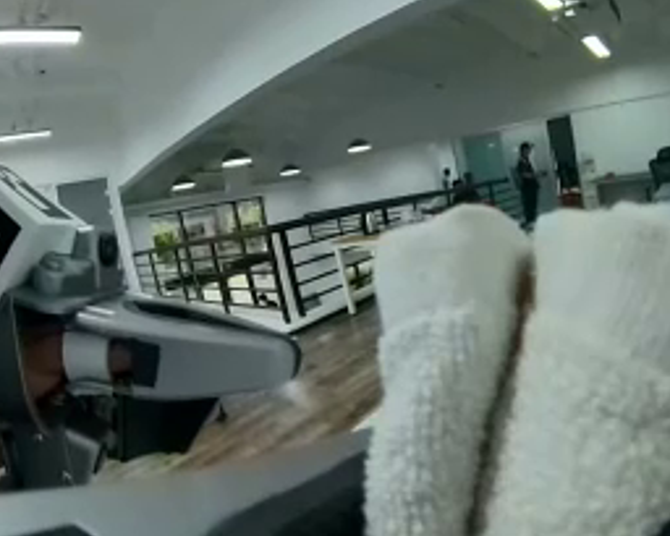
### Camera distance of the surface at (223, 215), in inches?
I'd estimate 256.0 in.

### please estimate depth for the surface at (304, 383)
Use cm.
About 269.4 cm from the camera.

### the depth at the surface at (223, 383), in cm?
About 19.0 cm from the camera.

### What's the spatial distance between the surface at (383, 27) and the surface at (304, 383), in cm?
Roughly 234.2 cm.

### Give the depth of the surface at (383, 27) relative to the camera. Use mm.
Maybe 2228 mm.

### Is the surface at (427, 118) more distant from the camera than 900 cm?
No

